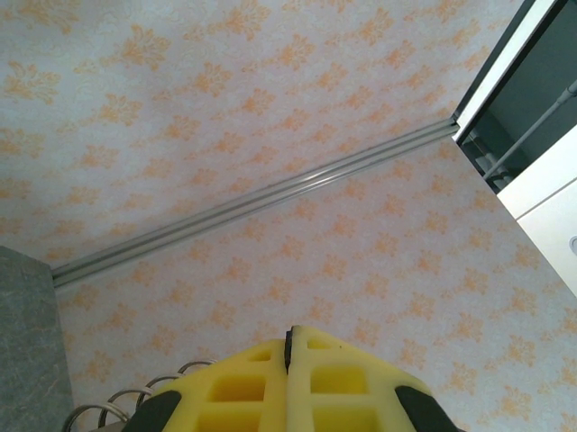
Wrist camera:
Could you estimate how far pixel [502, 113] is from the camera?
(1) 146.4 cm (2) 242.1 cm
2

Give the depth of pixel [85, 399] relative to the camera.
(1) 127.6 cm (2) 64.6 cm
2

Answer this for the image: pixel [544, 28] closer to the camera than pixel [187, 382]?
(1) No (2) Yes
1

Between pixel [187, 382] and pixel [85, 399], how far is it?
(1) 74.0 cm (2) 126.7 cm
1

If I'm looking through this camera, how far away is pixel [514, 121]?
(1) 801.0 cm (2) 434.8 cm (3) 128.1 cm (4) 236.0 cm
4

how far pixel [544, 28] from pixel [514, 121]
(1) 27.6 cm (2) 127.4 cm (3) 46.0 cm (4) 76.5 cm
4

